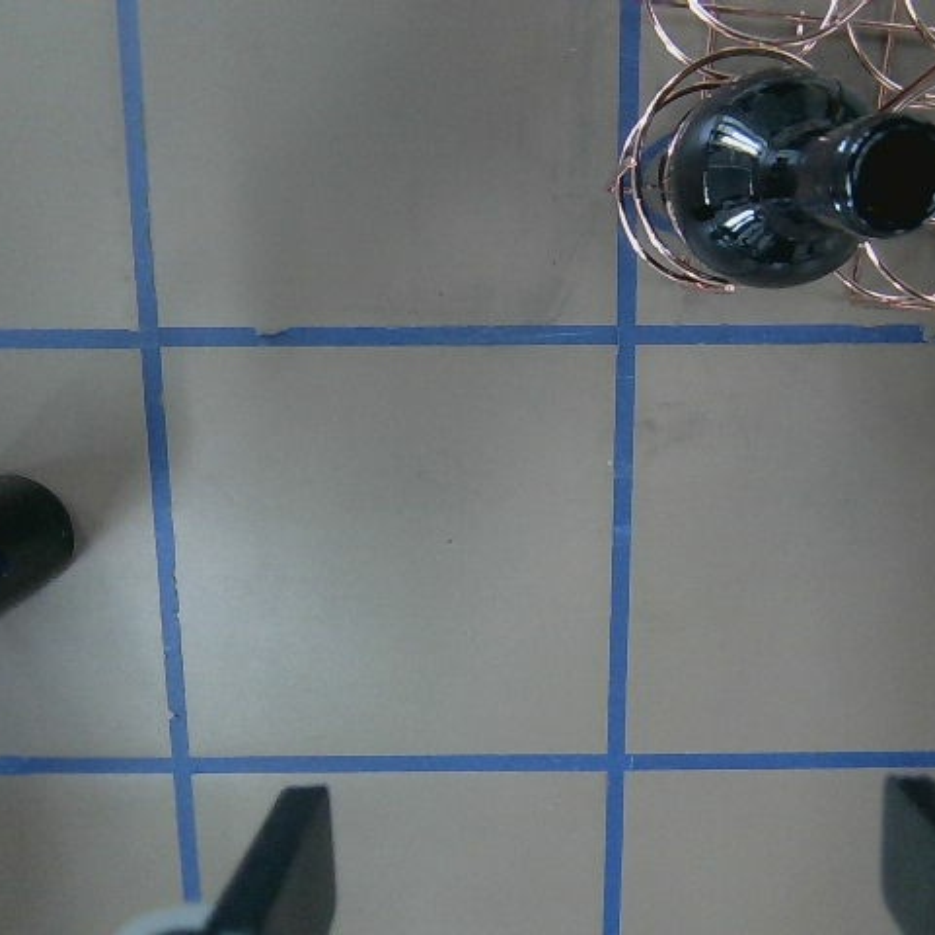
[request] left or right to line up w/ the bottle at (784, 174)?
(A) right
(B) left
[reply] A
[request] How much more must the gripper move forward for its fingers to be level with the bottle at (784, 174)?
(A) 42 cm
(B) 11 cm
(C) 27 cm
(D) 17 cm
[reply] B
[request] From the gripper's perspective, how far above or below its aim is the bottle at (784, 174)?
(A) down: 13 cm
(B) up: 13 cm
[reply] B
